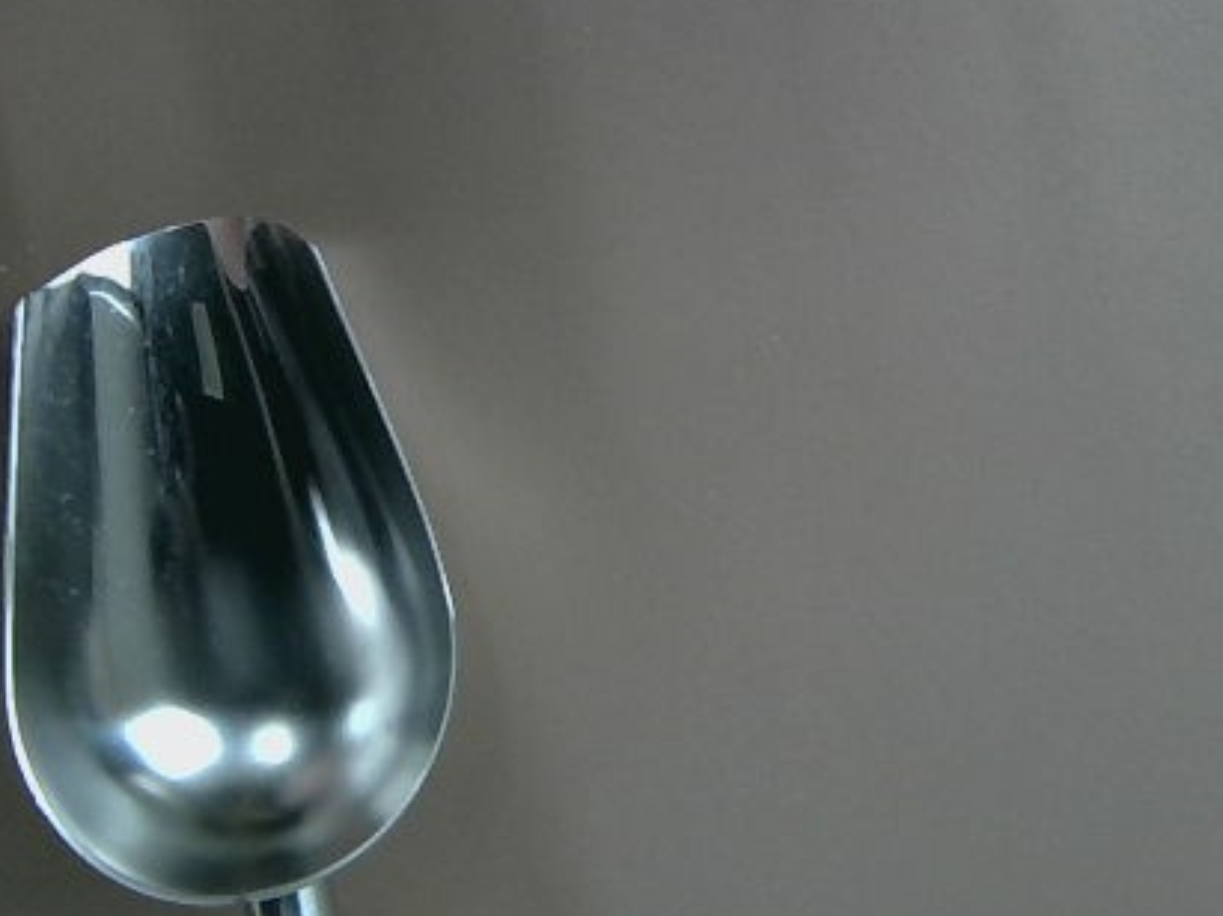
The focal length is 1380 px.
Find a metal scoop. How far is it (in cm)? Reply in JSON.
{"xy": [230, 602], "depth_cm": 31.1}
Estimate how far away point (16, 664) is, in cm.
29.8
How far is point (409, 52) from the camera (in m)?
0.328
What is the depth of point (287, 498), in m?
0.313
